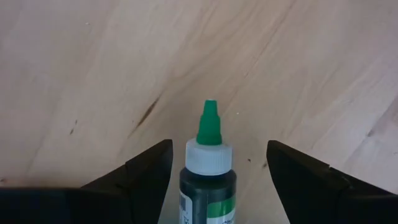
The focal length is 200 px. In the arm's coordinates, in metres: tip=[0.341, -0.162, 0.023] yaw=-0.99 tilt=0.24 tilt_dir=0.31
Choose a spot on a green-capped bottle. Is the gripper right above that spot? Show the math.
Green-capped bottle: pixel (208, 168)
Spot straight below the gripper: (219, 148)
Offset right in the picture ~ -0.007 m
Offset up in the picture ~ -0.006 m
Picture right, in the arm's axes = (cos(yaw), sin(yaw)) = (cos(-0.99), sin(-0.99)) = (0.549, -0.836)
Picture up, in the arm's axes = (-sin(yaw), cos(yaw)) = (0.836, 0.549)
Move = offset right * picture right + offset up * picture up = -0.007 * (0.549, -0.836) + (-0.006) * (0.836, 0.549) = (-0.009, 0.003) m
New position = tip + move = (0.341, -0.162) + (-0.009, 0.003) = (0.332, -0.159) m
Distance to move = sqrt((-0.009)**2 + 0.003**2) = 0.009 m
Lined up (within 0.02 m)? 0.009 < 0.02, so yes
